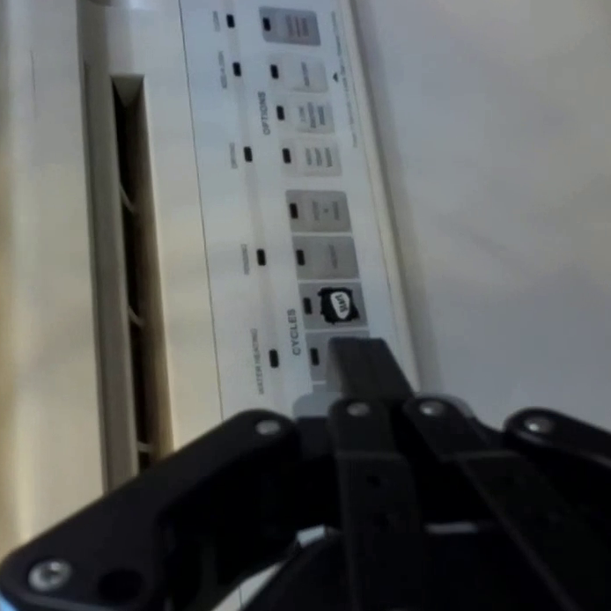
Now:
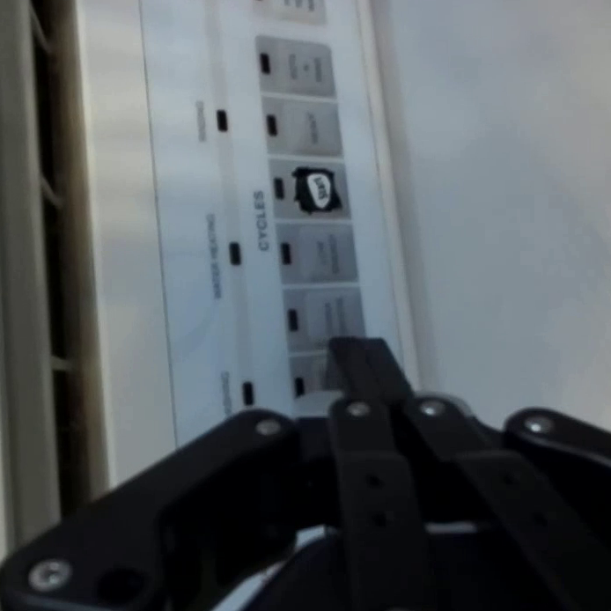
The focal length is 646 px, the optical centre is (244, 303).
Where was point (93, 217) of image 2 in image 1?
[167, 333]
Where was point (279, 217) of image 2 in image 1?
[308, 327]
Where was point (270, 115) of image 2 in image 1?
[299, 250]
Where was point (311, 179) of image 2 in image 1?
[333, 296]
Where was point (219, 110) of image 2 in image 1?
[259, 249]
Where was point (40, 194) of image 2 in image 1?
[129, 318]
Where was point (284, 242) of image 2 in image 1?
[313, 347]
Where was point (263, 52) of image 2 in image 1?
[292, 202]
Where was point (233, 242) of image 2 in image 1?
[272, 349]
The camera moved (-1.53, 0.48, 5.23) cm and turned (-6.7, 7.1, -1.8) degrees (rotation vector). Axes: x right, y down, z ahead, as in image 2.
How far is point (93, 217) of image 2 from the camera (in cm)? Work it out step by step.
In image 1: (167, 333)
Lens distortion: small
With the camera's turn undone = (167, 333) rotated by (6.7, -7.1, 1.8) degrees = (84, 253)
Disparity in y = 253 - 217 = 36 px
Pixels from centre = 253 - 303 = -50 px
Depth = (focal length · move down - pixels from centre · move ahead) / disparity = (646 · 0.48 - (-50) · 5.23) / 36 = (310.08 - (-261.5)) / 36 = 571.58 / 36 = 15.9 cm
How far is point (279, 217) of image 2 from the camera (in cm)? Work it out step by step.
In image 1: (308, 327)
Lens distortion: small
With the camera's turn undone = (308, 327) rotated by (6.7, -7.1, 1.8) degrees = (228, 252)
Disparity in x = 228 - 279 = -51 px
Pixels from centre = 228 - 244 = -16 px
Depth = (focal length · move right - pixels from centre · move ahead) / disparity = (646 · (-1.53) - (-16) · 5.23) / (-51) = (-988.38 - (-83.68)) / (-51) = -904.7 / (-51) = 17.7 cm
